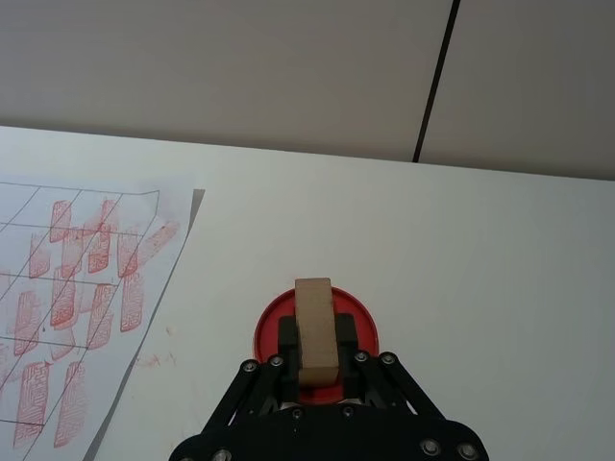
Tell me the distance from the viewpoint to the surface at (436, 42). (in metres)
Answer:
0.259 m
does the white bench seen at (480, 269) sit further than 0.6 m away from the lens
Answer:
no
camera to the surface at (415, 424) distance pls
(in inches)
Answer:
4.2 in
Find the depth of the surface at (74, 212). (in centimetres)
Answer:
26.8 cm
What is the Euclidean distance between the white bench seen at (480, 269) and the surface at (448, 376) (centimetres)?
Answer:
7.7 cm
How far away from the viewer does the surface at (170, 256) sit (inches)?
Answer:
9.7 in
